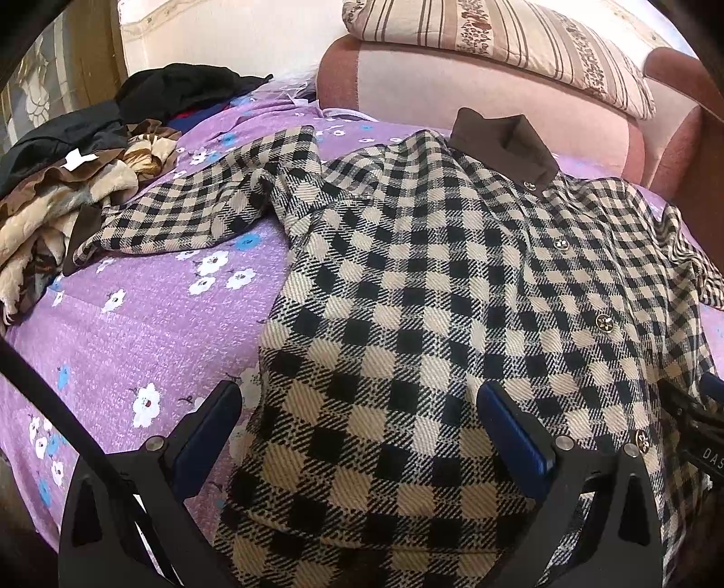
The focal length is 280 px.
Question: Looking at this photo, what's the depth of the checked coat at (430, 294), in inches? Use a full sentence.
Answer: From the viewpoint of this photo, the checked coat at (430, 294) is 5.6 in away.

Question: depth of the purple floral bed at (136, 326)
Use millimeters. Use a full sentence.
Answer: Relative to the camera, the purple floral bed at (136, 326) sits at a depth of 165 mm.

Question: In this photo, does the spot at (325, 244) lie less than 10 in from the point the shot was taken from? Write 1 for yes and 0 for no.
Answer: 1

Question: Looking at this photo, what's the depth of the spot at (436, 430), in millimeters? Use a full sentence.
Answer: From the viewpoint of this photo, the spot at (436, 430) is 106 mm away.

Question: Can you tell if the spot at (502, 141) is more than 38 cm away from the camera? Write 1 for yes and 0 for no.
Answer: 0

